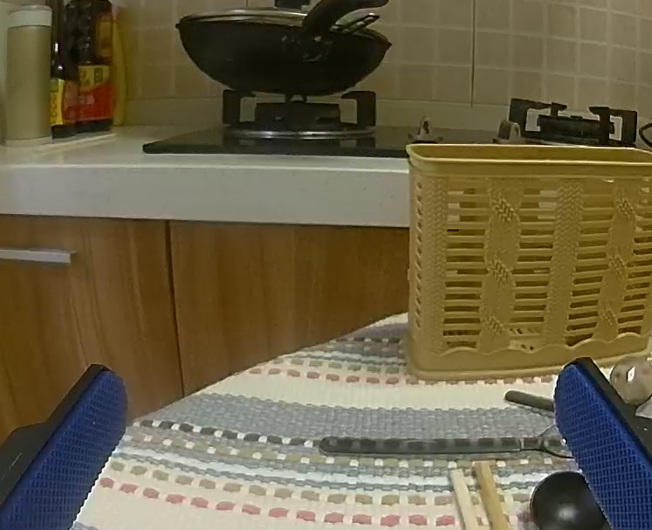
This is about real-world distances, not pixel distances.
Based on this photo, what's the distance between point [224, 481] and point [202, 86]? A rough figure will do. Roughly 0.91 meters
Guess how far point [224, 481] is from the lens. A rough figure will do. Roughly 0.26 meters
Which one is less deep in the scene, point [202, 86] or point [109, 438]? Point [109, 438]
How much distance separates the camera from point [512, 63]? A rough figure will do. Roughly 0.97 meters
